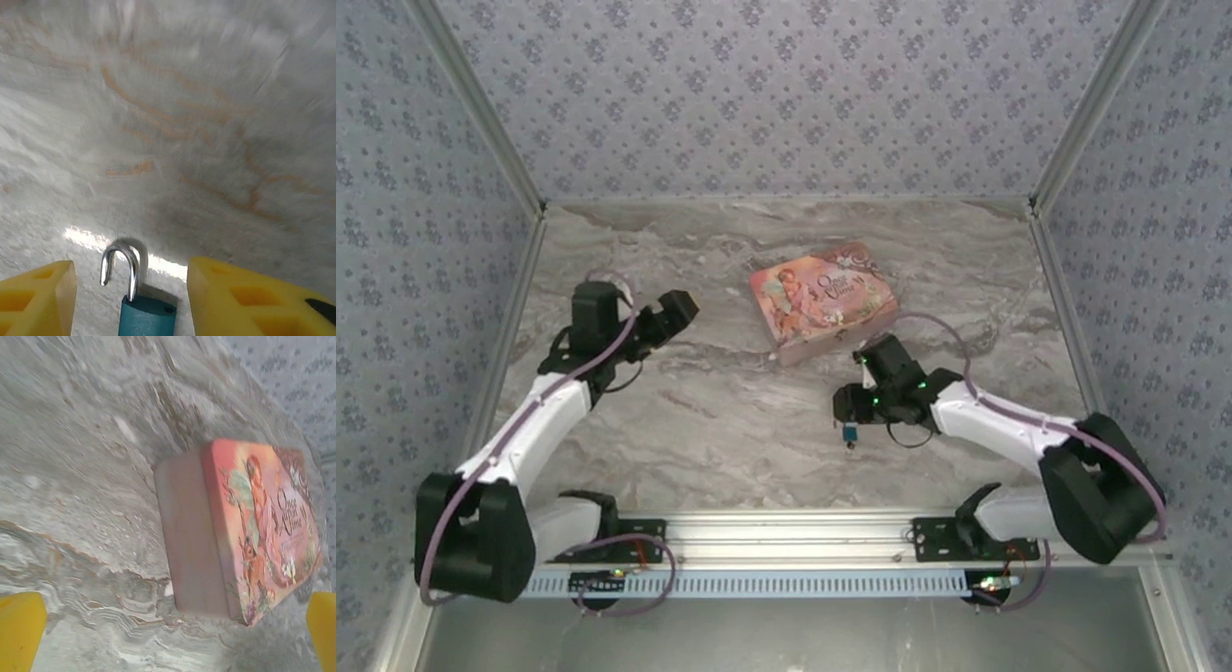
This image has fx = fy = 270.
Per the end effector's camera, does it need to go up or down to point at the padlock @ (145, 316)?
To point straight at the padlock @ (145, 316), the robot's hand shifts in its camera picture down.
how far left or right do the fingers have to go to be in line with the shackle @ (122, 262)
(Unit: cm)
For the fingers to line up with the shackle @ (122, 262), the hand should shift 0.4 cm left.
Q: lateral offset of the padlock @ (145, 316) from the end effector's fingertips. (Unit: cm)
The lateral offset of the padlock @ (145, 316) from the gripper fingertips is 0.6 cm right.
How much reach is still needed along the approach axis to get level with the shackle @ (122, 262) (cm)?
To be level with the shackle @ (122, 262), the gripper must still advance 3.0 cm.
